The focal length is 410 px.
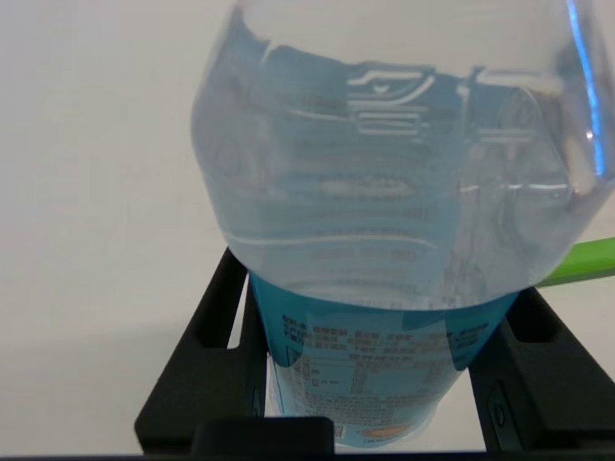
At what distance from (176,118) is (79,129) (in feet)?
0.182

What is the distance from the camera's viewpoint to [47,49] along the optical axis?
0.282 metres

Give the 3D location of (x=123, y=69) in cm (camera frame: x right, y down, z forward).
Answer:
(-11.8, -10.3, 27.2)

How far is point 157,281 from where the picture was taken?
203 mm

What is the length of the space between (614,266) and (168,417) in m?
0.211

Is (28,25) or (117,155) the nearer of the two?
(117,155)

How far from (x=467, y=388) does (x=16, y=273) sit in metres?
0.219

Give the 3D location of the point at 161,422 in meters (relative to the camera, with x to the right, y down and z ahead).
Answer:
(-0.024, 0.032, 0.069)

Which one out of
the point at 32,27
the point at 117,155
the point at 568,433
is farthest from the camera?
the point at 32,27

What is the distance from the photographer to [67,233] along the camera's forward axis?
8.52 inches

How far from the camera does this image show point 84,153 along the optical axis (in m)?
0.240

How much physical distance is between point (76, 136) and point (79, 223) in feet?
0.197

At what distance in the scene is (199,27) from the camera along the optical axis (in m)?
0.290

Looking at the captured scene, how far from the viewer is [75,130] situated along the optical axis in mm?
249

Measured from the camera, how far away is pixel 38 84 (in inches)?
10.49

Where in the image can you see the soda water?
[401,192]

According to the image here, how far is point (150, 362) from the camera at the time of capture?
18.5 cm

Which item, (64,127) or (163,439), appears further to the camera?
(64,127)
